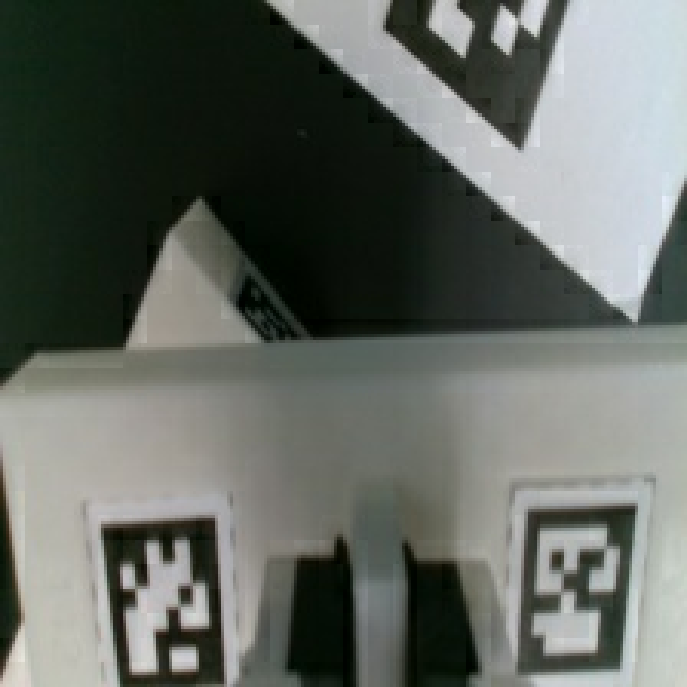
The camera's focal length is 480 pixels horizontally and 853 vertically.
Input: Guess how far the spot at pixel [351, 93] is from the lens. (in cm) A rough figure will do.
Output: Estimated at 15 cm.
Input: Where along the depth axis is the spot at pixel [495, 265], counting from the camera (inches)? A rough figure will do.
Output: Close to 6 in.
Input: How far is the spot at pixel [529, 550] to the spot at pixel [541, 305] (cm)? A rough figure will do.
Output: Somewhere around 9 cm.
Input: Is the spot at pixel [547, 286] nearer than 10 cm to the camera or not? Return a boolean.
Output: False
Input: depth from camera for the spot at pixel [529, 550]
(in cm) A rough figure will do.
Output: Close to 8 cm.
